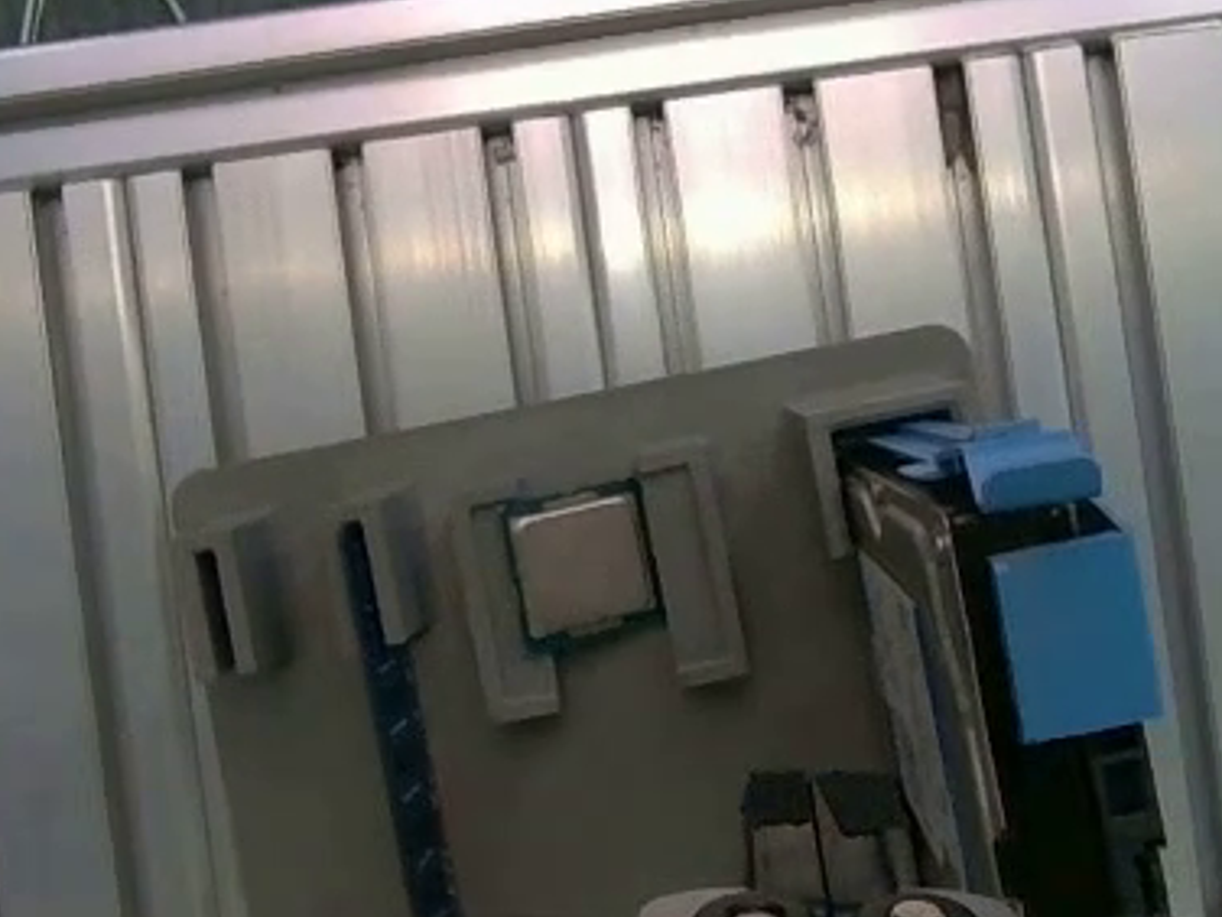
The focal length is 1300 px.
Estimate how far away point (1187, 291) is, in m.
0.34
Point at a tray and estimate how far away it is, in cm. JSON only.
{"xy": [352, 489], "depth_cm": 32.5}
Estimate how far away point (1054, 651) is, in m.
0.18
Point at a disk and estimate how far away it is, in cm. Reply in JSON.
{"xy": [1015, 632], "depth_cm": 17.5}
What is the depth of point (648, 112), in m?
0.34
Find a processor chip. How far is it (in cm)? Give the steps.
Position in the image: (570, 567)
Endpoints: (569, 500), (596, 634)
Span in the image = √((596 - 569)² + (634 - 500)²) = 137 px
Physical span ≈ 3.4 cm
Depth = focal length · physical span / span in the image = 1300 · 3.4 / 137 = 32.3 cm
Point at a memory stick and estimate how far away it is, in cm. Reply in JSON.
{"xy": [391, 681], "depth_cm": 31.0}
